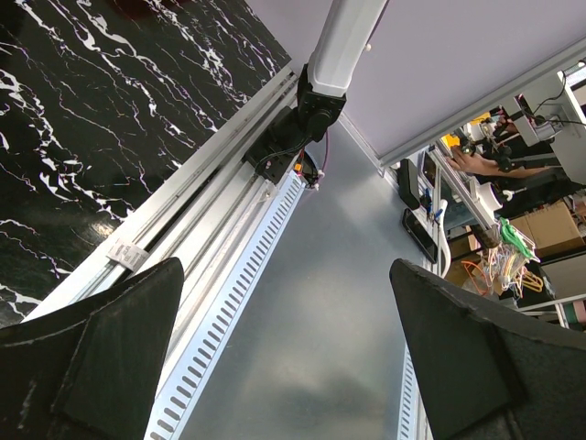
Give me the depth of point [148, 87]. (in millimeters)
Around 474 millimeters.

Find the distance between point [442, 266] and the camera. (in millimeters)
Around 966 millimeters.

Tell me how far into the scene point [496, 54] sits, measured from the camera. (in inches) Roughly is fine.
Around 28 inches.

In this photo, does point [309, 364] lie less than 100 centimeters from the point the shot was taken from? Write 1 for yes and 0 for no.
1

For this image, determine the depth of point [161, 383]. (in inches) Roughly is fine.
Around 13 inches.

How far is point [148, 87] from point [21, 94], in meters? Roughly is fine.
Around 0.15 meters.

